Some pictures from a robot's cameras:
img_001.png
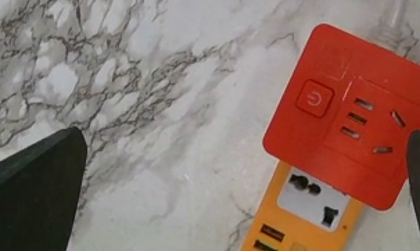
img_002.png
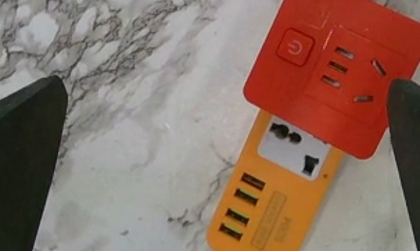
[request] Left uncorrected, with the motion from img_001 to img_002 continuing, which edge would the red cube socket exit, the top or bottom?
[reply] top
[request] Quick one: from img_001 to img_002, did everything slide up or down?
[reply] up
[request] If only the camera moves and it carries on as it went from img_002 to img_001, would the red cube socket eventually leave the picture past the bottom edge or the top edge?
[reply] the bottom edge
